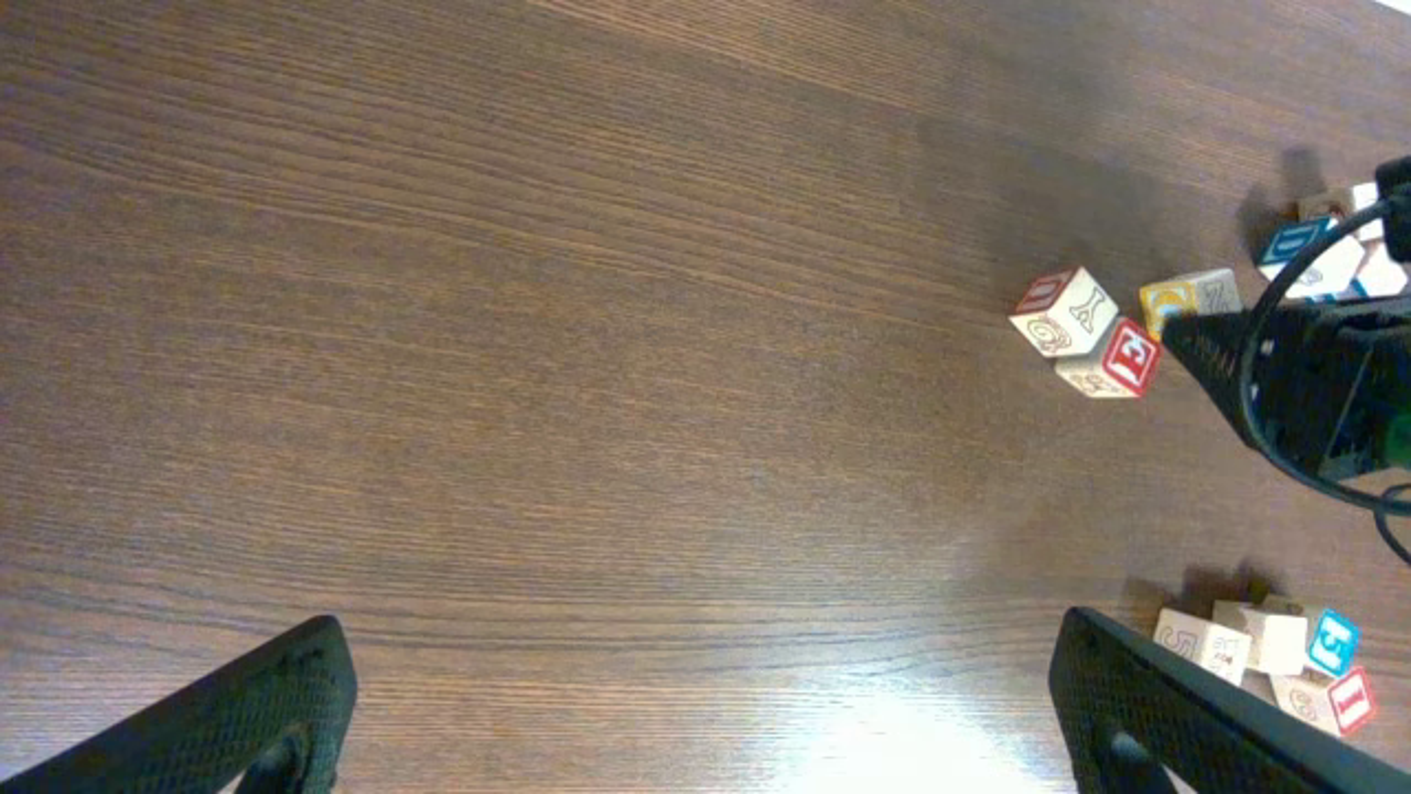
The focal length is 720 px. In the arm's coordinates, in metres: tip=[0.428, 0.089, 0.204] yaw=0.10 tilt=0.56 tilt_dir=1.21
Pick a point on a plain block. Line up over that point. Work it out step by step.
Plain block: pixel (1202, 636)
Spot straight below the gripper: (567, 497)
Gap right in the picture ≈ 0.320 m
Gap up in the picture ≈ -0.074 m
Picture right, in the arm's axes = (cos(yaw), sin(yaw)) = (cos(0.10), sin(0.10)) = (0.995, 0.100)
Picture up, in the arm's axes = (-sin(yaw), cos(yaw)) = (-0.100, 0.995)
Move = gap right × picture right + gap up × picture up = 0.320 × (0.995, 0.100) + (-0.074) × (-0.100, 0.995) = (0.326, -0.042) m
New position = tip + move = (0.428, 0.089) + (0.326, -0.042) = (0.754, 0.047) m
Length of the move = √(0.326² + (-0.042)²) = 0.329 m
Already lined up (within 0.02 m)? 0.329 ≥ 0.02, so no
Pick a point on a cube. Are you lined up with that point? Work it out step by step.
Cube: pixel (1065, 312)
Spot straight below the gripper: (567, 497)
Gap right in the picture ≈ 0.228 m
Gap up in the picture ≈ 0.086 m
Picture right, in the arm's axes = (cos(yaw), sin(yaw)) = (cos(0.10), sin(0.10)) = (0.995, 0.100)
Picture up, in the arm's axes = (-sin(yaw), cos(yaw)) = (-0.100, 0.995)
Move = gap right × picture right + gap up × picture up = 0.228 × (0.995, 0.100) + 0.086 × (-0.100, 0.995) = (0.218, 0.108) m
New position = tip + move = (0.428, 0.089) + (0.218, 0.108) = (0.646, 0.197) m
Length of the move = √(0.218² + 0.108²) = 0.243 m
Lined up (within 0.02 m)? 0.243 ≥ 0.02, so no
